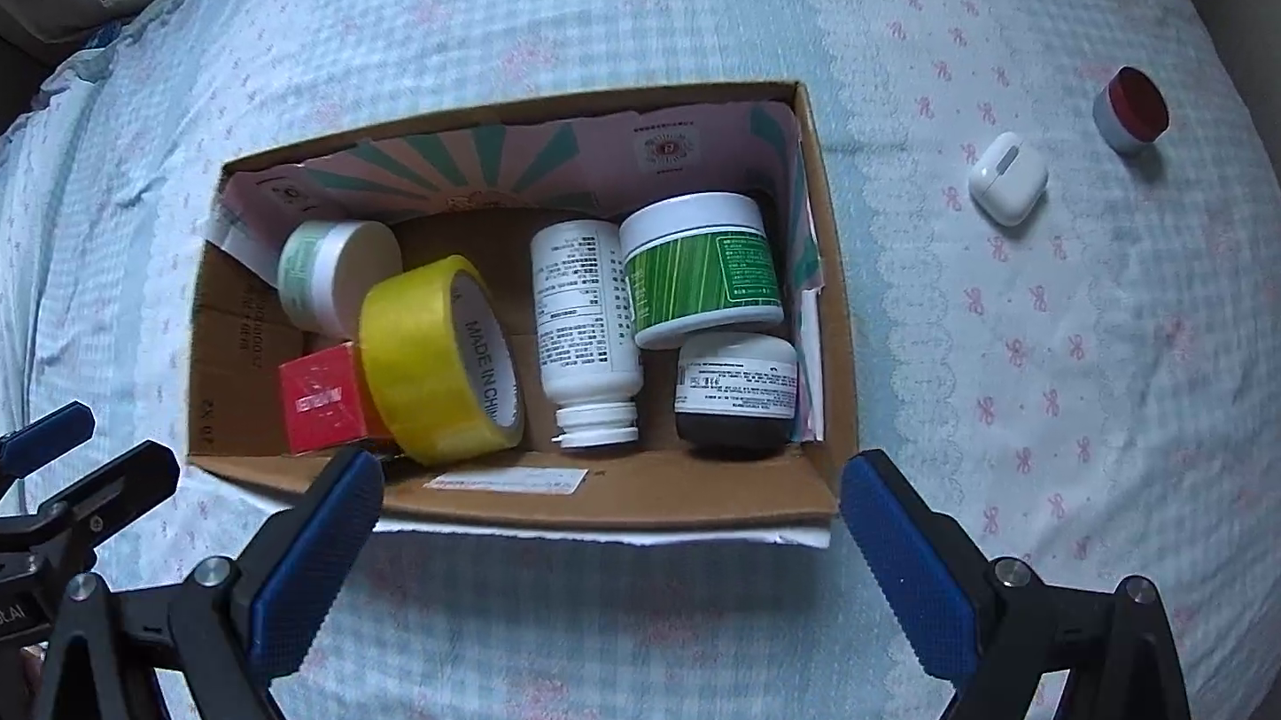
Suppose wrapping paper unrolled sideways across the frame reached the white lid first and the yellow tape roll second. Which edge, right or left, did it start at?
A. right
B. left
A

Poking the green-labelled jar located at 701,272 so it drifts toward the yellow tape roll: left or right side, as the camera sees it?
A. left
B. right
B

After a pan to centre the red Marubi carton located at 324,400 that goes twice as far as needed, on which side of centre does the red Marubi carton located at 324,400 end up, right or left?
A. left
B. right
B

